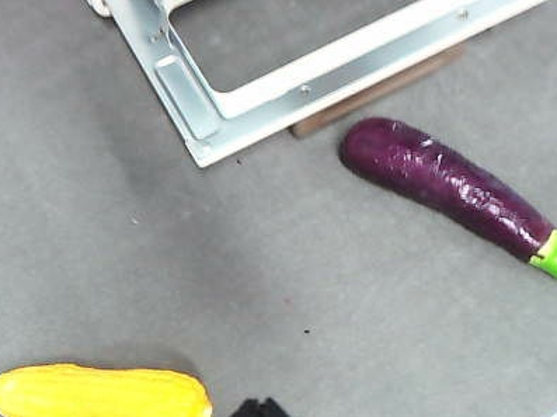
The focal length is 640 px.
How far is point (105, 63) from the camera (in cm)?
49.2
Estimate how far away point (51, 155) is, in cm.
46.8
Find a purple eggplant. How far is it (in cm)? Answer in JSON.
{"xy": [396, 156], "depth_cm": 41.7}
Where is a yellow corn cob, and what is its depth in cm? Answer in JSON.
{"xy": [153, 409], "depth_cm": 35.8}
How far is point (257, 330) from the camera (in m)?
0.416
